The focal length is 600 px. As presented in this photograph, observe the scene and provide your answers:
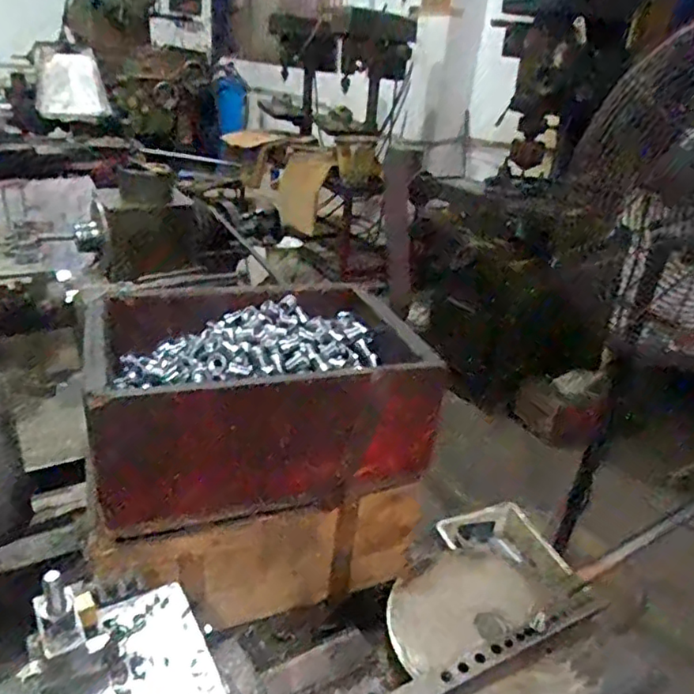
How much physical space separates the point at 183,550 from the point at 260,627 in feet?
0.506

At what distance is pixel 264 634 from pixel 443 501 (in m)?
0.352

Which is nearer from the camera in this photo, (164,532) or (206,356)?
(164,532)

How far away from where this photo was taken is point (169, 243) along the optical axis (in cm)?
125.3

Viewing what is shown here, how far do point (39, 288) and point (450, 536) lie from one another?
87.4cm

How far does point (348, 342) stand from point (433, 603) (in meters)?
0.304

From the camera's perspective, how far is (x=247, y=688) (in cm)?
47.5

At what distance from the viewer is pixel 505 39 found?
2.353 meters

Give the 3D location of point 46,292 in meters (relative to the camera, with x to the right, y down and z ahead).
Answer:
(-0.573, -0.105, 1.137)

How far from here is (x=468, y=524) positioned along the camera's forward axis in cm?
82.7

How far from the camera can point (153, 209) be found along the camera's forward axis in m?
1.244

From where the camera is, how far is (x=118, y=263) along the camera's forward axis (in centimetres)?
122.1

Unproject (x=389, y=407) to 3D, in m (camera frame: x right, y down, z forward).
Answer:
(0.044, 0.063, 0.618)

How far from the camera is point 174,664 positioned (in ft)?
1.411

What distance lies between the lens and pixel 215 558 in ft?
2.036

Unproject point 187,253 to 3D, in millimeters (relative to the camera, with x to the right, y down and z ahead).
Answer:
(-338, -199, 1268)

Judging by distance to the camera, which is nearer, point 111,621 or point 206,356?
point 111,621

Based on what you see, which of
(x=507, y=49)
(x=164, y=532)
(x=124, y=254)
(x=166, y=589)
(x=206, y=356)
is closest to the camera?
(x=166, y=589)

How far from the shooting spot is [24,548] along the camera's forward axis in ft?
2.602

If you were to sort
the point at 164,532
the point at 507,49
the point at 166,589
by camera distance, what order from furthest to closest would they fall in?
the point at 507,49
the point at 164,532
the point at 166,589

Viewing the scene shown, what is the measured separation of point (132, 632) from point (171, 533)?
14.5 centimetres

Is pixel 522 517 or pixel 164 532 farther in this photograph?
pixel 522 517

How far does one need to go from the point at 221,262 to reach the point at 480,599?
0.909 metres
